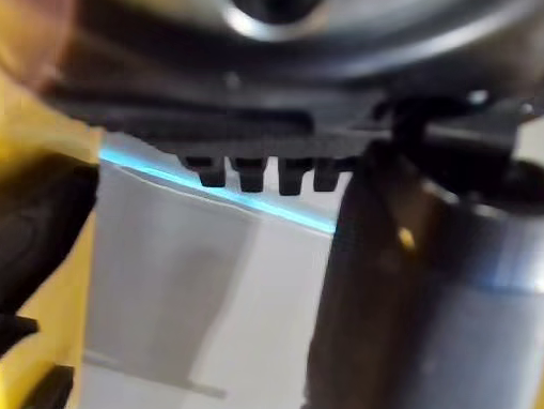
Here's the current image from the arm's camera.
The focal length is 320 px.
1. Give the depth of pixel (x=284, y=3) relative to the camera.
roughly 1.6 in
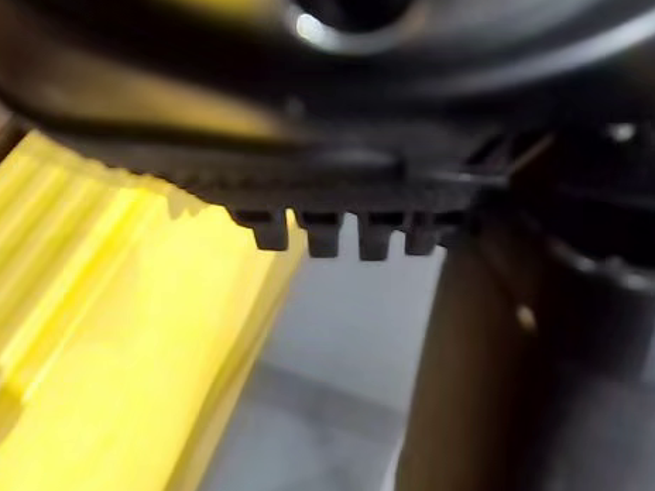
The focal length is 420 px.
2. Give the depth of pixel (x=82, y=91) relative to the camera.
roughly 1.9 in
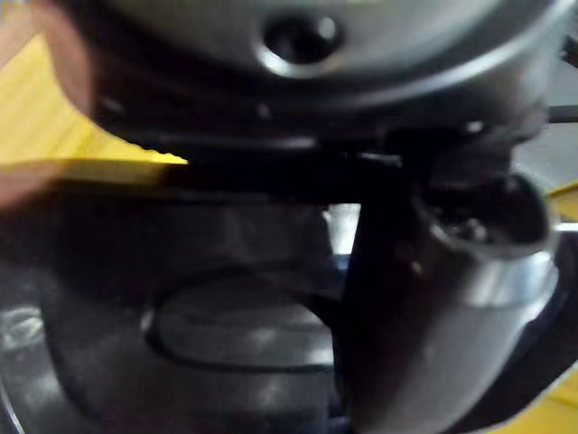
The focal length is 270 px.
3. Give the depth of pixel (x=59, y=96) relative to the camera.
roughly 5.8 in
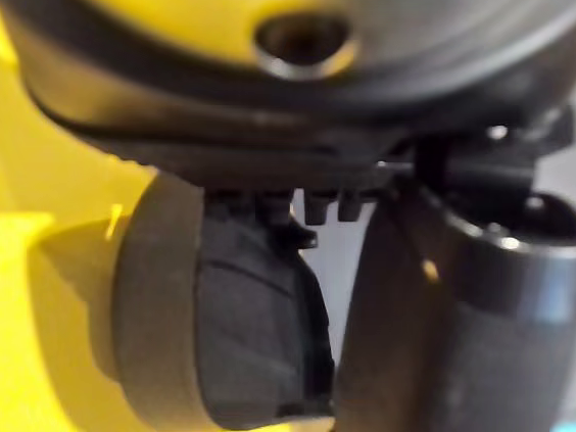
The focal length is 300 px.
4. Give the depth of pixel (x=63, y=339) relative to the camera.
roughly 4.0 in
